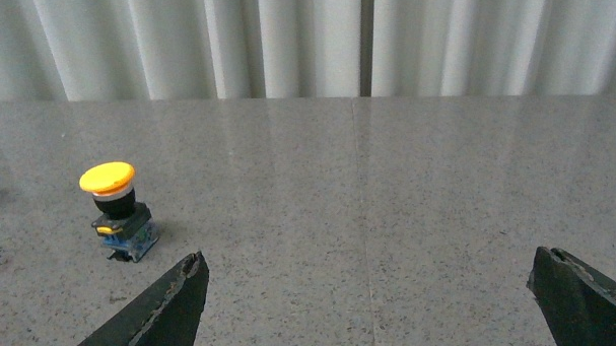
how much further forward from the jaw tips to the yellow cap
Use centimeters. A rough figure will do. 18
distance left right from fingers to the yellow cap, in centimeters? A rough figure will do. left by 17
